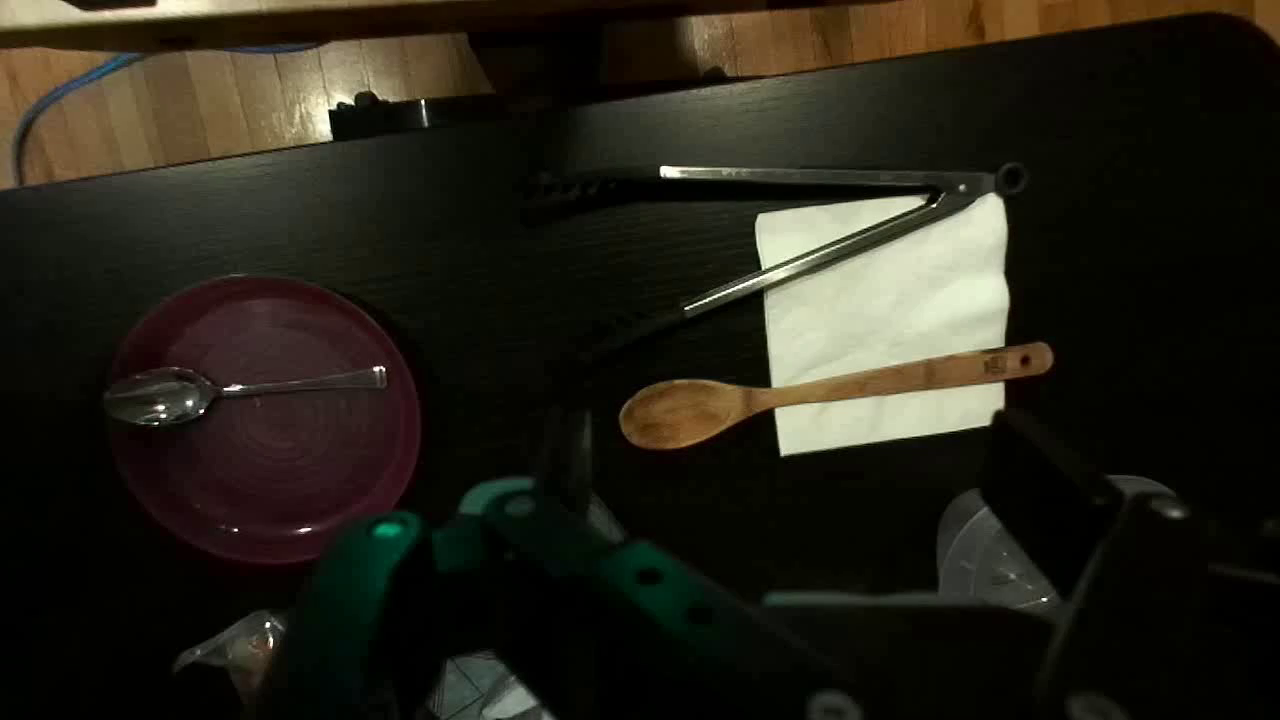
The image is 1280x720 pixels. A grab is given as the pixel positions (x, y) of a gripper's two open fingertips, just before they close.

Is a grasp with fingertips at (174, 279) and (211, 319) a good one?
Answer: Yes

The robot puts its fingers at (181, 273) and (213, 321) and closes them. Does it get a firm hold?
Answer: Yes

